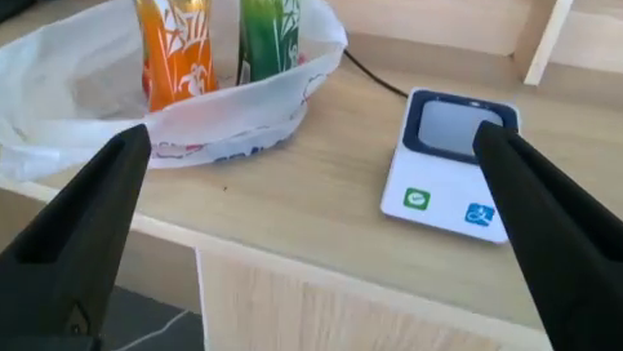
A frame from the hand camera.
**So how much further back is the surface at <107, 66> than the surface at <210, 226>, then?**
15.6 cm

**I'm trying to figure out if the surface at <307, 75> or the surface at <428, 181> is closer to the camera. Which?**
the surface at <428, 181>

**Is the surface at <155, 34> more remote from the camera than the surface at <308, 161>?**
no

**Check whether the distance from the camera to the surface at <521, 112> is below 20 cm.**
no

**Roughly how far is the surface at <308, 161> from the surface at <307, 75> in the actual scene?**
8.5 cm

